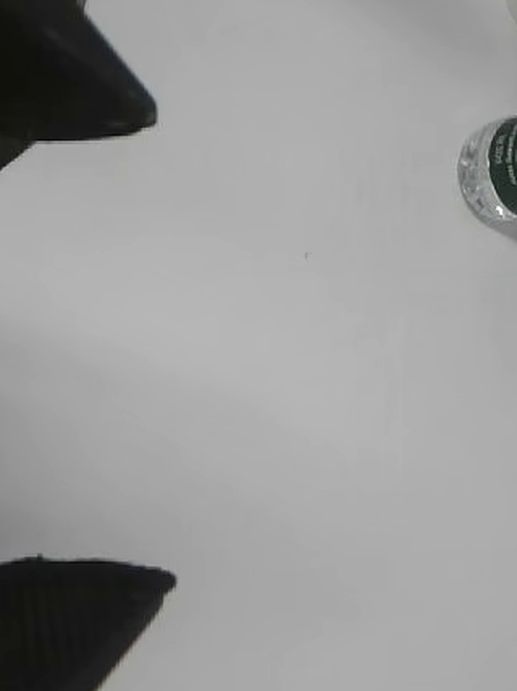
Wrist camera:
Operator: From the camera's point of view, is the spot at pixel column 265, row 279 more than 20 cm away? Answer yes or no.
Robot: Yes
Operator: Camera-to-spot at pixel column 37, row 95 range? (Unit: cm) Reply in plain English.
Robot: The depth of the spot at pixel column 37, row 95 is 10.1 cm.
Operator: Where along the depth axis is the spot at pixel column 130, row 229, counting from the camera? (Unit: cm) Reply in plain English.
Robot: The distance from the camera to the spot at pixel column 130, row 229 comes out to 35.8 cm.
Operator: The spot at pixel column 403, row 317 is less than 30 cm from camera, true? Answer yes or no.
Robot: No
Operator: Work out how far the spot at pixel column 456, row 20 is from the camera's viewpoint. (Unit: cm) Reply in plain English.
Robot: The estimated depth of the spot at pixel column 456, row 20 from the camera is 47.1 cm.
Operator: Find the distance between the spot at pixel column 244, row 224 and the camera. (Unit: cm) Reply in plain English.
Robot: In camera coordinates, the spot at pixel column 244, row 224 has a depth of 39.1 cm.
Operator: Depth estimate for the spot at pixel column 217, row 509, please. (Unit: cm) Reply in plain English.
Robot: The range from the camera to the spot at pixel column 217, row 509 is 38.1 cm.
